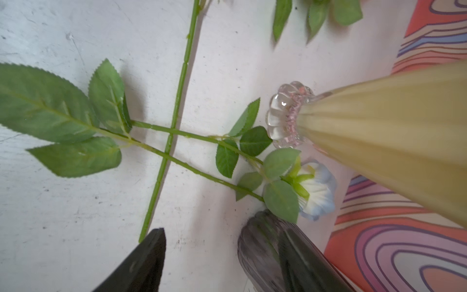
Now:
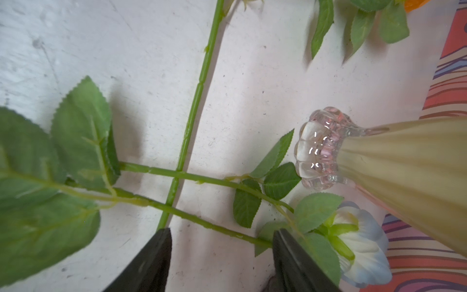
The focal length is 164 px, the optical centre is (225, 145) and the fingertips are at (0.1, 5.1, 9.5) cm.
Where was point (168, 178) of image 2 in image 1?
[165, 135]
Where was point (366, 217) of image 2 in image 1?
[322, 169]
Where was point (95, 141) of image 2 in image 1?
[114, 103]
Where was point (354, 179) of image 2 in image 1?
[307, 135]
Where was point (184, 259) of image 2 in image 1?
[181, 197]
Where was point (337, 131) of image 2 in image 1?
[299, 101]
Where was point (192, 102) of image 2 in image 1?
[180, 78]
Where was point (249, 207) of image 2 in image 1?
[229, 161]
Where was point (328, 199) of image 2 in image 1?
[289, 152]
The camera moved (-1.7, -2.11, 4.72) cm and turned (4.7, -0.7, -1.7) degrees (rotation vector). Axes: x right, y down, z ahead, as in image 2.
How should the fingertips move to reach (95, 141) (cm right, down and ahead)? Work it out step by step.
Match in image 1: (114, 103)
Lens distortion: small, but non-square pixels can throw off triangulation
Depth ≈ 8.5 cm
Right of the camera = (x - centre x) · depth / focal length = (95 - 225) · 8.5 / 164 = -6.7 cm
Down from the camera = (y - centre y) · depth / focal length = (141 - 145) · 8.5 / 164 = -0.2 cm
Offset = (right, down, depth) - fingertips = (-6.7, -0.2, 8.5) - (0.1, 5.1, 9.5) = (-6.8, -5.3, -1.0) cm
Between the fingers? no
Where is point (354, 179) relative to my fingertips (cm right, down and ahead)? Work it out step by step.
Match in image 1: (307, 135)
Lens distortion: small
With the camera's turn undone = (307, 135) rotated by (-4.7, 0.7, 1.7) degrees = (309, 151)
Shift in x = 309 - 354 = -45 px
Pixels from centre = 309 - 225 = 84 px
Depth = (focal length · move right - pixels from centre · move ahead) / shift = (164 · (-1.7) - 84 · 4.72) / (-45) = (-278.8 - 396.48) / (-45) = -675.28 / (-45) = 15.0 cm
Right of the camera ≈ 11.9 cm
Down from the camera ≈ 2.9 cm
Offset = (right, down, depth) - fingertips = (11.9, 2.9, 15.0) - (0.1, 5.1, 9.5) = (11.8, -2.2, 5.5) cm
Between the fingers? no
